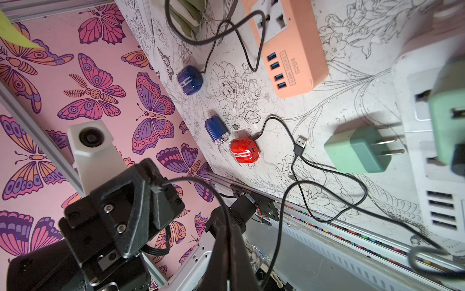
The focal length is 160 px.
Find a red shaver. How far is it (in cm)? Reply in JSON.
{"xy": [244, 150], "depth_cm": 33.7}
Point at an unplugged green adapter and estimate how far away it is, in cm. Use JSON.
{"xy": [359, 150], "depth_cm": 16.3}
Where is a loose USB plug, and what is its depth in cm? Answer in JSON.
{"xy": [301, 142], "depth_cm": 24.5}
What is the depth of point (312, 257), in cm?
41.4
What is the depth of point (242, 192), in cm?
52.0
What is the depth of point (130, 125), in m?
0.630
